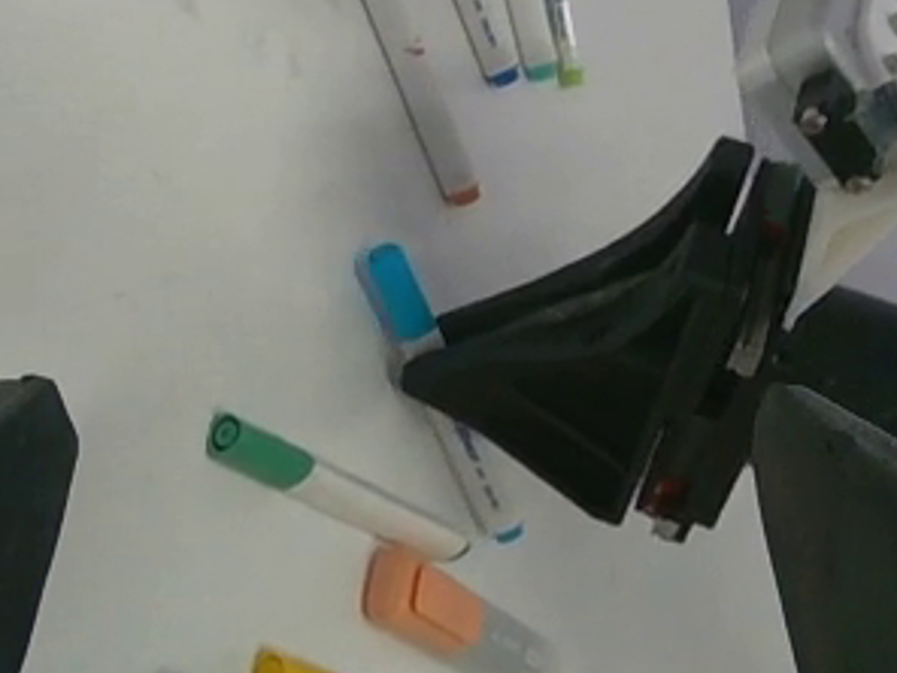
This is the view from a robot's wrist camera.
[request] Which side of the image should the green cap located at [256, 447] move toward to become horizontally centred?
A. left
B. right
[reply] B
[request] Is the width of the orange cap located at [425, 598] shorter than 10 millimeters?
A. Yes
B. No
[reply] B
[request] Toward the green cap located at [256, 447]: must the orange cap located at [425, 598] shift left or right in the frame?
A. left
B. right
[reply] A
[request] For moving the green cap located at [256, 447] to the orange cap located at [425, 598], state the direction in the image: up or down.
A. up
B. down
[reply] B
